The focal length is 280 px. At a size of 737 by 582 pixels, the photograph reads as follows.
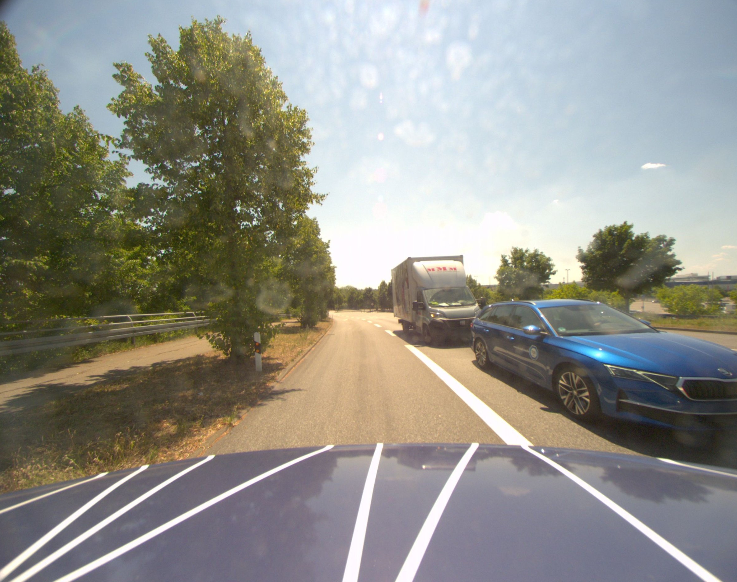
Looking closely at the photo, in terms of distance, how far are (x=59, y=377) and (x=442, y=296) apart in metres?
11.1

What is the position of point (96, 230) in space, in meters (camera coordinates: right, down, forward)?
(-7.10, -1.57, 7.78)

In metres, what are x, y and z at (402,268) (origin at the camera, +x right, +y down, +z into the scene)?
(1.51, -0.98, 12.30)

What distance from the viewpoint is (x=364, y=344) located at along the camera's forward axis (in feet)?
36.6

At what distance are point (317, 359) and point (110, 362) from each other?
573 centimetres

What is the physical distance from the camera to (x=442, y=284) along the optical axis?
10390 mm

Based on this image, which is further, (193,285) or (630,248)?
(630,248)

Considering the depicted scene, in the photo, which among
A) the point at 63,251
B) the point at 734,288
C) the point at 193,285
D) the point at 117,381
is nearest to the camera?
the point at 117,381

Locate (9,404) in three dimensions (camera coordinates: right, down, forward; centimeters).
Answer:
(-600, 191, 490)

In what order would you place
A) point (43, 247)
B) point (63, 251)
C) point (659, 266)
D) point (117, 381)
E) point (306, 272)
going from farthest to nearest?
point (659, 266) → point (306, 272) → point (43, 247) → point (63, 251) → point (117, 381)

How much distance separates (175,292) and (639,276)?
35.2 m

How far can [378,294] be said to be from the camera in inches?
3079

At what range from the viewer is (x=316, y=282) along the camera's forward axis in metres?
18.7

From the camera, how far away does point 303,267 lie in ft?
59.7

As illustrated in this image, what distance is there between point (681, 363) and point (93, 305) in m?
11.8

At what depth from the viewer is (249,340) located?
679 cm

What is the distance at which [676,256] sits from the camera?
2317 cm

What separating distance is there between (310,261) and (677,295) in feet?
144

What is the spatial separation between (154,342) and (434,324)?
11.0 metres

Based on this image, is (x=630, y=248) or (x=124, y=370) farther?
(x=630, y=248)

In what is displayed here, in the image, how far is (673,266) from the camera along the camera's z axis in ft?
75.2

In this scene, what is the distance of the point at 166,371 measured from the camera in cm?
699

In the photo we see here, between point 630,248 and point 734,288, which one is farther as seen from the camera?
point 734,288
